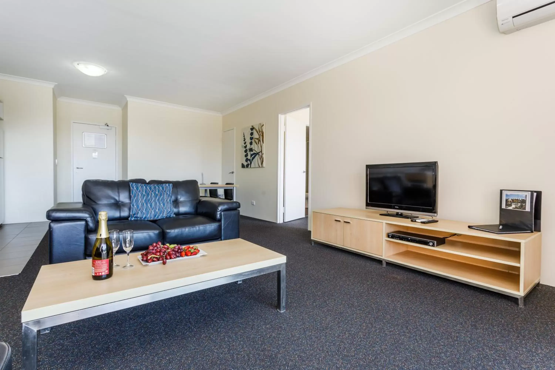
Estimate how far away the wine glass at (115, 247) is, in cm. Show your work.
Edges: (113, 229), (118, 266)
Actual size across the line of sight ≈ 19.9 cm
Size in the image = √((118 − 113)² + (266 − 229)²) = 37 px
Focal length ≈ 260 px
Depth = focal length × actual size / size in the image = 260 × 19.9 / 37 = 139.8 cm
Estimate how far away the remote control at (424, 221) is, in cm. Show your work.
Edges: (410, 221), (438, 221)
Actual size across the line of sight ≈ 25.7 cm
Size in the image = 438 − 410 = 28 px
Depth = focal length × actual size / size in the image = 260 × 25.7 / 28 = 238.6 cm
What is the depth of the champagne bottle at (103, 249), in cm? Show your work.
Edges: (102, 211), (102, 279)
Actual size across the line of sight ≈ 33.8 cm
Size in the image = 279 − 211 = 68 px
Depth = focal length × actual size / size in the image = 260 × 33.8 / 68 = 129.2 cm
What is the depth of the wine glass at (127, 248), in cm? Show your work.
Edges: (127, 229), (127, 268)
Actual size across the line of sight ≈ 21.3 cm
Size in the image = 268 − 229 = 39 px
Depth = focal length × actual size / size in the image = 260 × 21.3 / 39 = 142.0 cm
